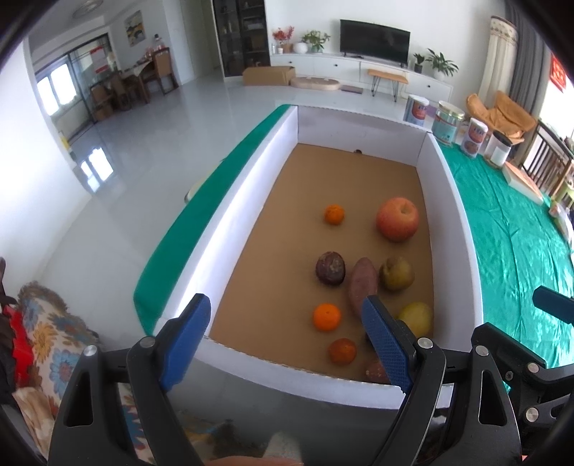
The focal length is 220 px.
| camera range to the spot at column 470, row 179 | 40cm |
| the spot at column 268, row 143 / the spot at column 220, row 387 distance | 72cm |
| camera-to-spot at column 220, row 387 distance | 58cm |
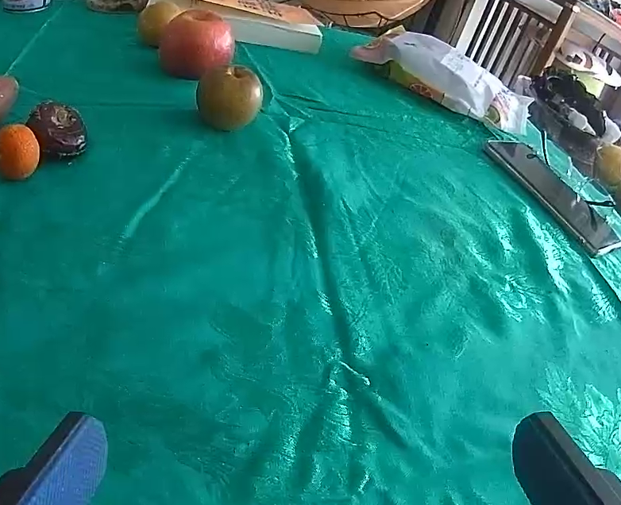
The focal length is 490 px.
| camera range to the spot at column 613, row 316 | 32cm |
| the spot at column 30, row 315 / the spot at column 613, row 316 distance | 38cm |
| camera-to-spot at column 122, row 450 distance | 16cm |
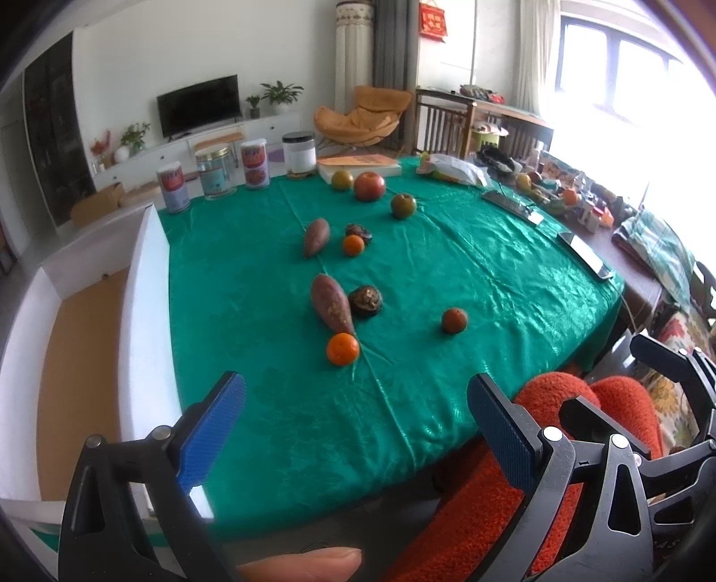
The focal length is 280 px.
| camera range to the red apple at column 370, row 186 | 53cm |
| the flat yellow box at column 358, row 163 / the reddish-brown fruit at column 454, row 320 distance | 51cm |
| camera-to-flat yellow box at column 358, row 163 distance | 65cm |
